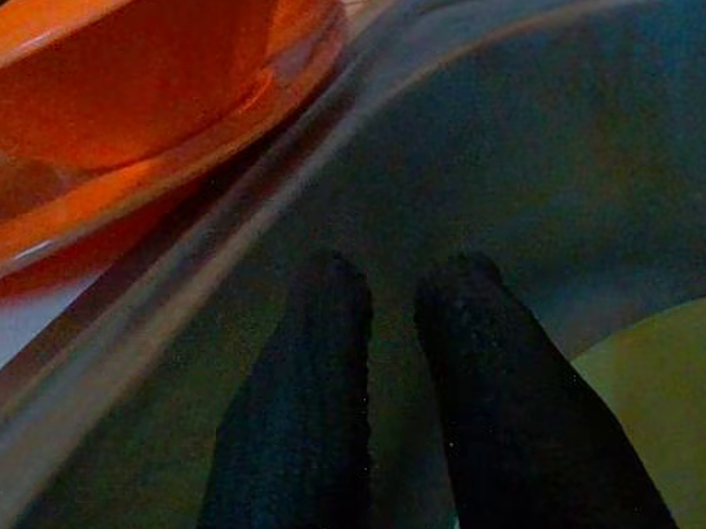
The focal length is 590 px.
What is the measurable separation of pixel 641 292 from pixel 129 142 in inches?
9.31

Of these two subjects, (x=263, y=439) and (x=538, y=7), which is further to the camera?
(x=538, y=7)

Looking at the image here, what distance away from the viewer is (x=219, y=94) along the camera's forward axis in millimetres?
201

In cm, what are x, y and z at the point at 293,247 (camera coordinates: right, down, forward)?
(-1.9, -0.6, 18.2)

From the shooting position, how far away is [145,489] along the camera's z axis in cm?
13.7

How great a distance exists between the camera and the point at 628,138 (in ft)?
0.794

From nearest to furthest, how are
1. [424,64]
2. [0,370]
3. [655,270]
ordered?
[0,370]
[424,64]
[655,270]

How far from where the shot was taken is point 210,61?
187mm

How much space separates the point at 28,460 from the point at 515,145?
204 millimetres

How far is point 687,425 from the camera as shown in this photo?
235 millimetres

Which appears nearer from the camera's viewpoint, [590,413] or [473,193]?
[590,413]

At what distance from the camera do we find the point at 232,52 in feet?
0.632

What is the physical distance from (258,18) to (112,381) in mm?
126

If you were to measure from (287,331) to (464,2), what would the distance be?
0.236 meters

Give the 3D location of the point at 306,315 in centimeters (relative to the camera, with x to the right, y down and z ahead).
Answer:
(-0.6, 0.7, 8.0)

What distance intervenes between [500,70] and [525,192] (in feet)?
0.176

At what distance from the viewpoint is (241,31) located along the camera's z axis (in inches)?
7.39

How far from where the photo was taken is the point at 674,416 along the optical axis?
0.240m

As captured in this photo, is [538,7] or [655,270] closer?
[538,7]

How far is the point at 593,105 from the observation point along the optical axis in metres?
0.237

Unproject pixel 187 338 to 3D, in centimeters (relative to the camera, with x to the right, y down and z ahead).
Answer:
(-4.3, 1.9, 15.2)

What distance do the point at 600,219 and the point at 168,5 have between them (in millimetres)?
203

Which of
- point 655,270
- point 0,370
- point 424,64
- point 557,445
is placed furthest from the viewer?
point 655,270
